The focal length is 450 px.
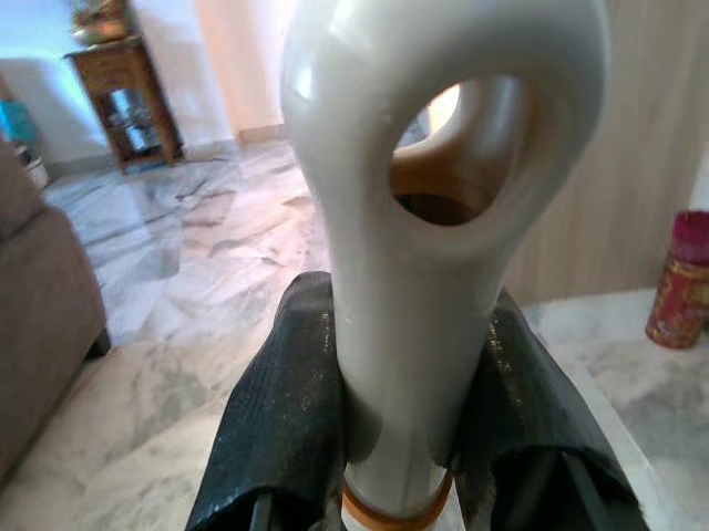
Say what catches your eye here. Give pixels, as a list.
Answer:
- cream broom handle (432, 221)

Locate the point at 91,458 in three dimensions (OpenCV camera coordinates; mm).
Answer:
(-599, 438, 1015)

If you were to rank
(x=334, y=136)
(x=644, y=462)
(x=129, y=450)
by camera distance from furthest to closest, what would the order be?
(x=129, y=450), (x=644, y=462), (x=334, y=136)

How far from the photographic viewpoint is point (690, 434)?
84.8 centimetres

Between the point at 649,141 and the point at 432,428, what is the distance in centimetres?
108.0

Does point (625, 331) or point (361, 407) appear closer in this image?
point (361, 407)

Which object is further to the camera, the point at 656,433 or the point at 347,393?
the point at 656,433

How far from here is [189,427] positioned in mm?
1047

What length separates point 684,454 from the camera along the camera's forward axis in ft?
2.70

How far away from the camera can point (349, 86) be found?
61mm

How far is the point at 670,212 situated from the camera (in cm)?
101.3

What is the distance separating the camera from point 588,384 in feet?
3.13

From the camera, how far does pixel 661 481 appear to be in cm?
79.7

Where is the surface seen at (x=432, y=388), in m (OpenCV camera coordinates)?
(0.010, 0.017, 0.061)

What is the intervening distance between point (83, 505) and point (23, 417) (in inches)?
8.95

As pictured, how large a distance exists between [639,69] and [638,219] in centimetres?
33.1

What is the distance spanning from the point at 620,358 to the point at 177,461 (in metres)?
1.00

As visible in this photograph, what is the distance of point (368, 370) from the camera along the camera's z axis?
0.203 feet
